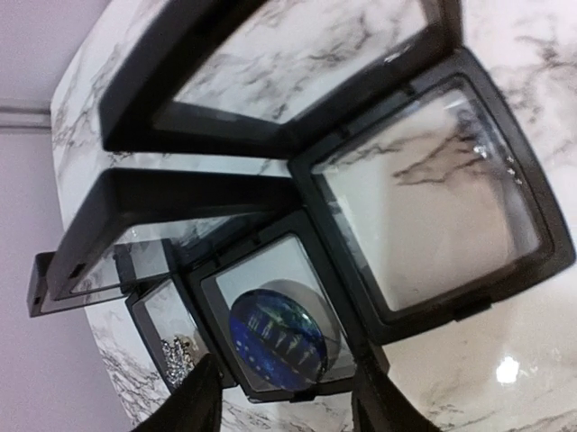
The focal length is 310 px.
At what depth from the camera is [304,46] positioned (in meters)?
0.10

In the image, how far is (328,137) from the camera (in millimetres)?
95

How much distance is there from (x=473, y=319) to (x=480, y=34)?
9.2cm

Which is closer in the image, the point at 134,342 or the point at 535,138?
the point at 535,138

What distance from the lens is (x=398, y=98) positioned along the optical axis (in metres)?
0.08

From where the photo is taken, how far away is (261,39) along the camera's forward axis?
4.48 inches

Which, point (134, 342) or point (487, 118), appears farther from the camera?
point (134, 342)

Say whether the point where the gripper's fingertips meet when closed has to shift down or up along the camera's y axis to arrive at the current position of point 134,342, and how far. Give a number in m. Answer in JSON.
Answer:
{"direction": "down", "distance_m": 0.044}

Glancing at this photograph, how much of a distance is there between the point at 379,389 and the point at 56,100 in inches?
14.37

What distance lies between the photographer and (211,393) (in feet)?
0.26

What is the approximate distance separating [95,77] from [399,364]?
27.0 centimetres

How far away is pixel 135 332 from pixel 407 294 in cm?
18.7

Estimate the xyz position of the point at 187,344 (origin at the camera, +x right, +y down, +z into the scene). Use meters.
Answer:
(-0.051, 0.069, 0.144)

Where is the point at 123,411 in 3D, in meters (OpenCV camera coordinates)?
(-0.179, 0.220, 0.255)

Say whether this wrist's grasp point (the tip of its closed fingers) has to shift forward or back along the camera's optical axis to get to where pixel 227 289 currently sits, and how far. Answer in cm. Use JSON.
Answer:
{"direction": "forward", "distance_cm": 3.9}

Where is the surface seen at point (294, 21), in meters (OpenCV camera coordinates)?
(0.003, -0.075, 0.105)

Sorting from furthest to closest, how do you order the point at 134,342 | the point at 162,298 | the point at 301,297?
the point at 134,342 → the point at 162,298 → the point at 301,297

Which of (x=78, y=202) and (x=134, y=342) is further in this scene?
(x=78, y=202)

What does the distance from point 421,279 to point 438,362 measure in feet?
0.11

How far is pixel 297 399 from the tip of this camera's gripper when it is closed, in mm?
28

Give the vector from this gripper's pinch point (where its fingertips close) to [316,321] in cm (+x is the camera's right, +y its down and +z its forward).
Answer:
(1.0, -1.4, 1.1)

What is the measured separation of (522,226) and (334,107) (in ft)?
0.22

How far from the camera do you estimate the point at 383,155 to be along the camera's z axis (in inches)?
3.67

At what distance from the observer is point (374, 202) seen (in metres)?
0.10

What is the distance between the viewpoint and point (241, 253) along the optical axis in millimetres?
117

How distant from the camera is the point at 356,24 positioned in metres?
0.09

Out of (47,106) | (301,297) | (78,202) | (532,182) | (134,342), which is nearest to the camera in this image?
(532,182)
